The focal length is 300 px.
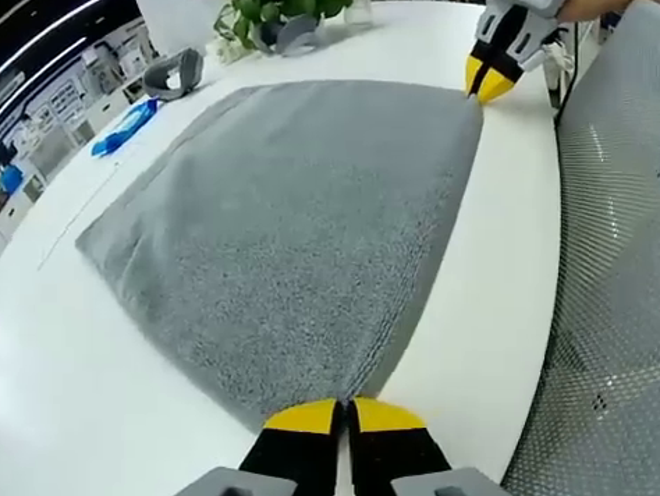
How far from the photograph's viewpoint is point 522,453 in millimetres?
87

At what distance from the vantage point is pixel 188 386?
0.14m

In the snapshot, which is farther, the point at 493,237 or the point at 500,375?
the point at 493,237

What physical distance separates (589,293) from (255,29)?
0.77m

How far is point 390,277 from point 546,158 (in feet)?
0.59

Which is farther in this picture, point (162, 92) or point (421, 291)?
point (162, 92)

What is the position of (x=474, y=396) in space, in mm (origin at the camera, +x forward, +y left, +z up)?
(109, -64, -66)

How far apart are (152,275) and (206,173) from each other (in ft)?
0.39

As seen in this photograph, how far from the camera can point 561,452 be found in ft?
0.24

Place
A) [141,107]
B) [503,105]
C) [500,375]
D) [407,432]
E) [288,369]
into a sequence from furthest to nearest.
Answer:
[141,107]
[503,105]
[288,369]
[500,375]
[407,432]

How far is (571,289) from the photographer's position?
0.12 metres

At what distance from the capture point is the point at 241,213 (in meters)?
0.21

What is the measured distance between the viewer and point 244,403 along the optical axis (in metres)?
0.13

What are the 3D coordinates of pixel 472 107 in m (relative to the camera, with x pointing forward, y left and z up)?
(0.254, -0.142, 0.147)

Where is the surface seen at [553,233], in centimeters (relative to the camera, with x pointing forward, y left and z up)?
(14.9, -14.1, 1.2)

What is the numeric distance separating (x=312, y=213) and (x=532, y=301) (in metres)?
0.14

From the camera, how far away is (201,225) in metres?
0.22

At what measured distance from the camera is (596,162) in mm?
142

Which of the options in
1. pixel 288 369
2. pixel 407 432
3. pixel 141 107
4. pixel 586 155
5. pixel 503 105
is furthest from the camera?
pixel 141 107

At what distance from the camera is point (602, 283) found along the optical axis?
4.16 inches

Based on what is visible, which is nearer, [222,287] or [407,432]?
[407,432]

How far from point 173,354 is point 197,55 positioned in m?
0.63

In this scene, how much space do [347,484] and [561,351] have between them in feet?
0.40
